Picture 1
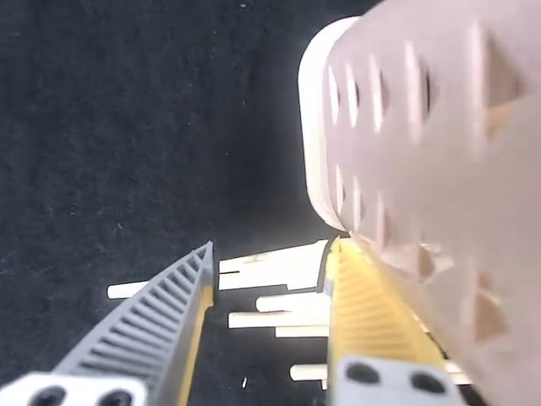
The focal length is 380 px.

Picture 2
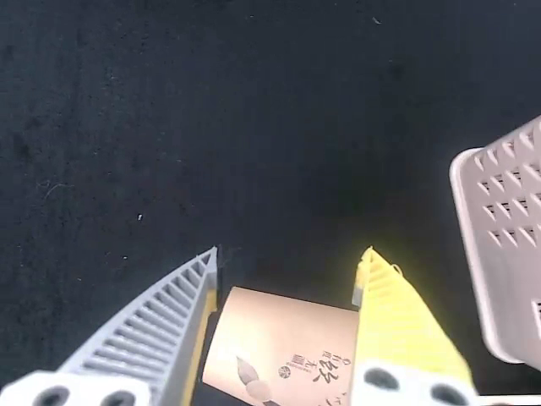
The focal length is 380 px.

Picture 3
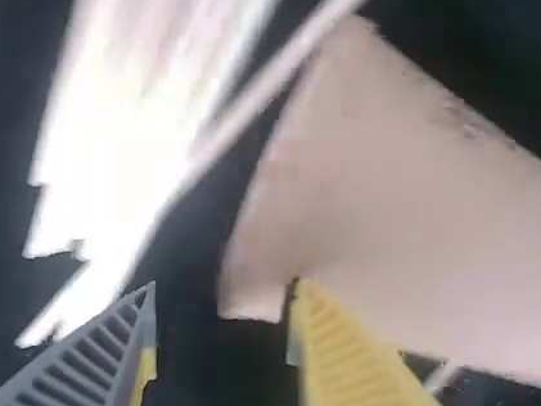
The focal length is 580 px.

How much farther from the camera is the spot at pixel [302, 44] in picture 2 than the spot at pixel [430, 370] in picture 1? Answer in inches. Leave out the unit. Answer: 8
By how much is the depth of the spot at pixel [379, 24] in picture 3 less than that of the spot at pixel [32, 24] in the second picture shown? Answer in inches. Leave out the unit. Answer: 3
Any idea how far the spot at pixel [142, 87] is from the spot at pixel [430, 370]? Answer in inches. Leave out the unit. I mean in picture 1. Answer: 4
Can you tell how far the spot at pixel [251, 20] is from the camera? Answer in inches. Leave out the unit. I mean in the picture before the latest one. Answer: 11
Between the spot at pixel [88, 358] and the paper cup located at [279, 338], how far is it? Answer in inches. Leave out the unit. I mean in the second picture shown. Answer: 5
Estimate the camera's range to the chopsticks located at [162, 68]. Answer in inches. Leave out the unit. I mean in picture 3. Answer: 7
